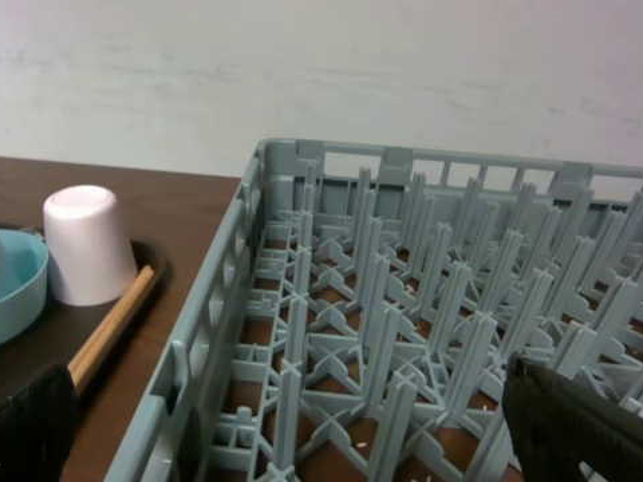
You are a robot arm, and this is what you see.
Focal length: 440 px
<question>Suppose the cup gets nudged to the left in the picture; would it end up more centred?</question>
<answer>no</answer>
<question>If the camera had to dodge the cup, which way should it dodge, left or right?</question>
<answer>right</answer>
